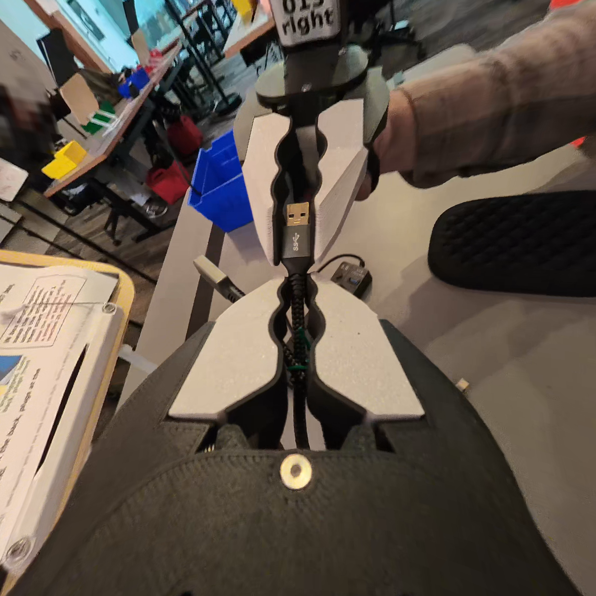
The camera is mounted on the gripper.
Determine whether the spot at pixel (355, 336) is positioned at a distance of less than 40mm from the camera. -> No.
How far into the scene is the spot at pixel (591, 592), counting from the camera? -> 169mm.
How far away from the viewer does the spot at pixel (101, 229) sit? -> 3217mm.
